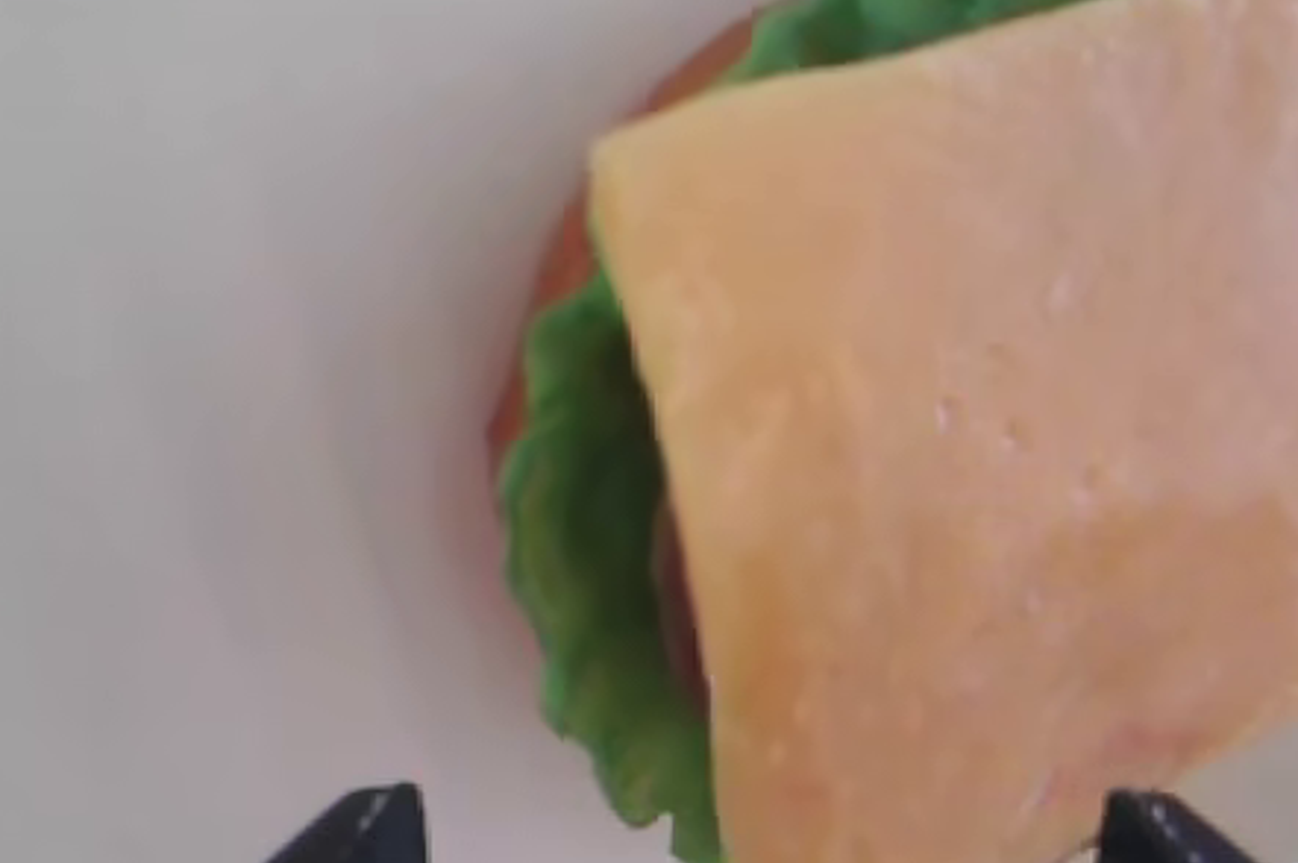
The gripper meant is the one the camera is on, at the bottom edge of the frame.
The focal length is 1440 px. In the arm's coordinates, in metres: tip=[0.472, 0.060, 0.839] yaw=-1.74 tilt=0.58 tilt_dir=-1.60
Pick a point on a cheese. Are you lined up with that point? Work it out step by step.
Cheese: at (988, 438)
Going straight down, the gripper lands at: (554, 686)
Gap right in the image ≈ 0.034 m
Gap up in the image ≈ 0.028 m
Image right, in the arm's axes = (cos(yaw), sin(yaw)) = (cos(-1.74), sin(-1.74)) = (-0.168, -0.986)
Image up, in the arm's axes = (-sin(yaw), cos(yaw)) = (0.986, -0.168)
Move = gap right × image right + gap up × image up = 0.034 × (-0.168, -0.986) + 0.028 × (0.986, -0.168) = (0.022, -0.038) m
Target = tip + move = (0.472, 0.060) + (0.022, -0.038) = (0.494, 0.022) m
Length of the move = √(0.022² + (-0.038)²) = 0.044 m
Lined up (within 0.02 m)? 0.044 ≥ 0.02, so no
